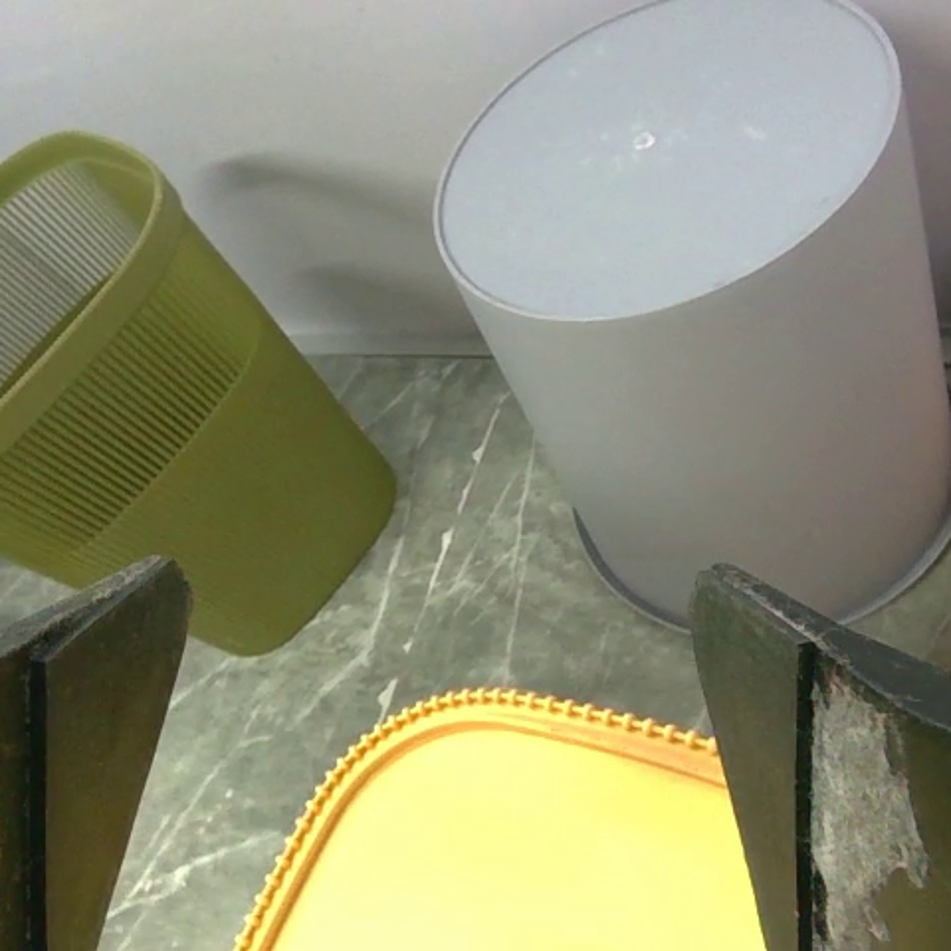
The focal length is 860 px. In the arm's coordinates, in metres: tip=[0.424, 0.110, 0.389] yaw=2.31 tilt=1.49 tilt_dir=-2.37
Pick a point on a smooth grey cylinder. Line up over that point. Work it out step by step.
Smooth grey cylinder: at (680, 212)
Spot straight below the gripper: (588, 725)
Offset right in the image ≈ 0.045 m
Offset up in the image ≈ 0.197 m
Image right, in the arm's axes = (cos(yaw), sin(yaw)) = (cos(2.31), sin(2.31)) = (-0.674, 0.739)
Image up, in the arm's axes = (-sin(yaw), cos(yaw)) = (-0.739, -0.674)
Move = offset right × image right + offset up × image up = 0.045 × (-0.674, 0.739) + 0.197 × (-0.739, -0.674) = (-0.176, -0.100) m
Goal = tip + move = (0.424, 0.110) + (-0.176, -0.100) = (0.248, 0.010) m
Distance to move = √((-0.176)² + (-0.100)²) = 0.202 m
Lined up to begin with (within 0.02 m)? 0.202 ≥ 0.02, so no
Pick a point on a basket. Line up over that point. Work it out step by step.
Basket: at (68, 405)
Spot straight below the gripper: (588, 725)
Offset right in the image ≈ -0.266 m
Offset up in the image ≈ 0.206 m
Image right, in the arm's axes = (cos(yaw), sin(yaw)) = (cos(2.31), sin(2.31)) = (-0.674, 0.739)
Image up, in the arm's axes = (-sin(yaw), cos(yaw)) = (-0.739, -0.674)
Move = offset right × image right + offset up × image up = -0.266 × (-0.674, 0.739) + 0.206 × (-0.739, -0.674) = (0.027, -0.335) m
Goal = tip + move = (0.424, 0.110) + (0.027, -0.335) = (0.451, -0.225) m
Distance to move = √(0.027² + (-0.335)²) = 0.336 m
Lined up to begin with (within 0.02 m)? 0.336 ≥ 0.02, so no
